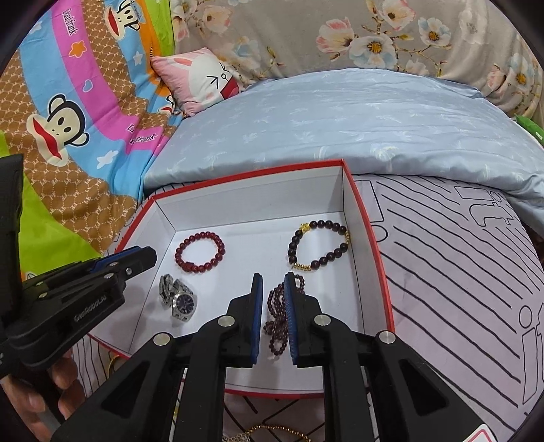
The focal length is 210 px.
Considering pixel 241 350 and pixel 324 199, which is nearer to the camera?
pixel 241 350

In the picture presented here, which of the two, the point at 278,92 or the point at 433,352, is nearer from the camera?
the point at 433,352

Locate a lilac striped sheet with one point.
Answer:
(459,272)

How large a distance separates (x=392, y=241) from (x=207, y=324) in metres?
0.179

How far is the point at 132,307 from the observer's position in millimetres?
181

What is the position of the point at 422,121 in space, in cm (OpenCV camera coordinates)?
(29.9, -21.5, 30.0)

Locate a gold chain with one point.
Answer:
(272, 432)

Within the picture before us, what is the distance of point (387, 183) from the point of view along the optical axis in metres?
0.240

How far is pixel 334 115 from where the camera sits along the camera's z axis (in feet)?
1.195

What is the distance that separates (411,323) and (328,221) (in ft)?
0.420

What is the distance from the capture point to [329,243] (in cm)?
19.8

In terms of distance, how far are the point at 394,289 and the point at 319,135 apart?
25.3 centimetres

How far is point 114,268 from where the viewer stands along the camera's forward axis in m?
0.104

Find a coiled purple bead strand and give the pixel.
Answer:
(275, 316)

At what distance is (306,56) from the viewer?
2.346 feet

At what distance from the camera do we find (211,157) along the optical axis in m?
0.337

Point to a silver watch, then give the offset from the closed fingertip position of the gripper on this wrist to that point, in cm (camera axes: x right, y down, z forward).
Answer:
(179, 296), offset (-9.5, 3.0, 5.8)

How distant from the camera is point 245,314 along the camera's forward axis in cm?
8.5

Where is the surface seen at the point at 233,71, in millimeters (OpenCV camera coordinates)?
(-196, -786, 822)

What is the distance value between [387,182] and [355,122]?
0.157 metres

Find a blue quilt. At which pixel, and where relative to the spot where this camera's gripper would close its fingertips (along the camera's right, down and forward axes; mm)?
(340,119), offset (125, -242, 214)

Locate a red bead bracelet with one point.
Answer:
[199,253]

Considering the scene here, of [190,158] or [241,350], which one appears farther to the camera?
[190,158]
